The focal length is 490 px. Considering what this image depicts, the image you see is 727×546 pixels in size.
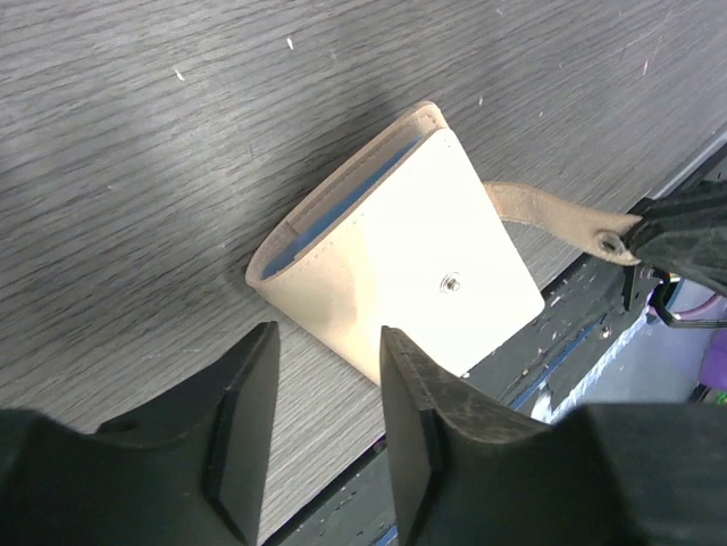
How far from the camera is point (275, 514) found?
0.196 m

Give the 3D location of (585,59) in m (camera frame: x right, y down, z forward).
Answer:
(0.110, -0.106, 0.249)

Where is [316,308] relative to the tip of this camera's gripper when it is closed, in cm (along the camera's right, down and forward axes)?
(-0.3, -0.8, 0.4)

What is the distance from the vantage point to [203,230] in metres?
0.137

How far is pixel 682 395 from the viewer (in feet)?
2.211

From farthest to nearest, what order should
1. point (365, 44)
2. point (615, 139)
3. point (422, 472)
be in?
point (615, 139) > point (365, 44) > point (422, 472)

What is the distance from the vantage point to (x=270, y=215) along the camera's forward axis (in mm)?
151

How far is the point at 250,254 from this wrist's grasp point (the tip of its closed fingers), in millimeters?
34

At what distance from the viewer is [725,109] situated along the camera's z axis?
0.424 m

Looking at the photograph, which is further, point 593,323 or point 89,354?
point 593,323

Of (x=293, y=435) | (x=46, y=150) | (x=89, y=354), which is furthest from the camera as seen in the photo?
(x=293, y=435)

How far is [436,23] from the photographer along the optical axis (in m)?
0.174

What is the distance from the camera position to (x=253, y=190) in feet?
0.474

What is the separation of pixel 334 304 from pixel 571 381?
0.913 ft

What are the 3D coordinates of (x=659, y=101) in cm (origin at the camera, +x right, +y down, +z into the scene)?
(19.2, -11.1, 32.8)

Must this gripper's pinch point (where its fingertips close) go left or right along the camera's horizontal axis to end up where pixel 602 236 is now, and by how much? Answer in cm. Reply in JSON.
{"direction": "right", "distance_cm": 8.3}

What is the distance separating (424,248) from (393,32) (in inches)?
2.86

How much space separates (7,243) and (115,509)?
8.7 centimetres

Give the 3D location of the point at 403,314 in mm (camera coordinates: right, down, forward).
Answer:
(13, 14, 166)

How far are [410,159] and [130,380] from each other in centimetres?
10.1

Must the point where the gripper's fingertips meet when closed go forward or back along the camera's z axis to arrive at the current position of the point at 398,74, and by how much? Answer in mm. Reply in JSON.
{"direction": "forward", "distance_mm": 20}

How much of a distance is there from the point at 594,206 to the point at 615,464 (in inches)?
12.11

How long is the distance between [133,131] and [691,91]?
0.388 m

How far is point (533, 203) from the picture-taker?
0.165 m

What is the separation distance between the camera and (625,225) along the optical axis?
0.145 meters

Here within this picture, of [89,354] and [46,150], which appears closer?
[46,150]

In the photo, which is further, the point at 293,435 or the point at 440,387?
the point at 293,435
